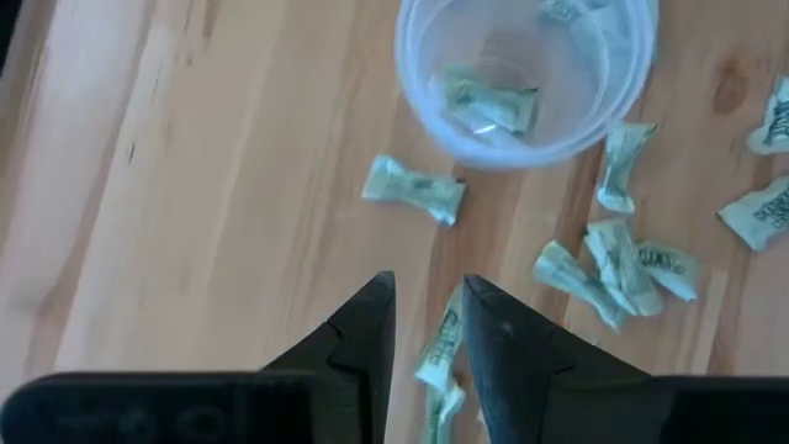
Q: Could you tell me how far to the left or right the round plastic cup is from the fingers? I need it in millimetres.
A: right by 105mm
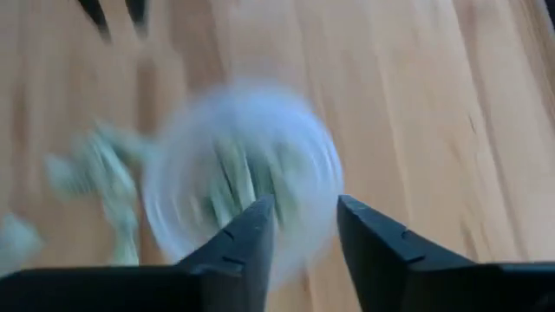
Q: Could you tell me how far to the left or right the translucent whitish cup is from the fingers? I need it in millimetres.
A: left by 25mm
